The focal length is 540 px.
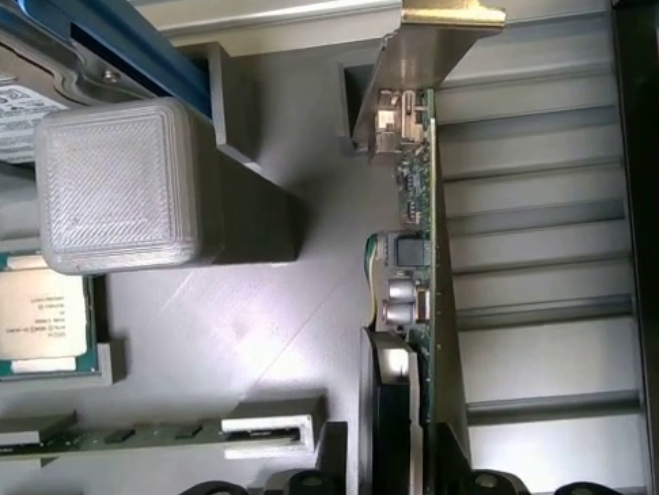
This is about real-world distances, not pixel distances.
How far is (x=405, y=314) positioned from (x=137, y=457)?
6.26 inches

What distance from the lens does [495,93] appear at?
0.734 ft

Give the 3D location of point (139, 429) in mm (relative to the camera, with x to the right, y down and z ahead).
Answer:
(-82, 78, 233)

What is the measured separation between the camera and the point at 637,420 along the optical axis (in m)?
0.21

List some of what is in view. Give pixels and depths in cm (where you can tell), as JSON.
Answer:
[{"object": "bracket", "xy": [438, 31]}, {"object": "gpu", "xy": [417, 246], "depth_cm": 13.5}, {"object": "grey tray", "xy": [280, 358], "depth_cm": 22.8}]

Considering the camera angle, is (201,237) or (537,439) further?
(537,439)

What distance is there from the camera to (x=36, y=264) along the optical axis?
0.23 meters

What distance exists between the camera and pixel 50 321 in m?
0.23

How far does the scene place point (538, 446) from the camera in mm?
218

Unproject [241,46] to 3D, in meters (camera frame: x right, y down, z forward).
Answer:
(-0.040, -0.090, 0.240)

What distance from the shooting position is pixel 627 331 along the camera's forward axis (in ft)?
0.70

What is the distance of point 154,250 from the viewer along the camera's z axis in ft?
0.29

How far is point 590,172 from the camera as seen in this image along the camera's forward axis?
0.712 ft

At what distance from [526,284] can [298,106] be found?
0.12 meters

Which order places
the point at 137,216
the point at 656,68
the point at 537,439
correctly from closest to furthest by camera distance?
1. the point at 137,216
2. the point at 656,68
3. the point at 537,439

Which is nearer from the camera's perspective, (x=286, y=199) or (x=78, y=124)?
(x=78, y=124)

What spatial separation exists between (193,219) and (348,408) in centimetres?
15.4

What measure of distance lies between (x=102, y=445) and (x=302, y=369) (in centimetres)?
8.5
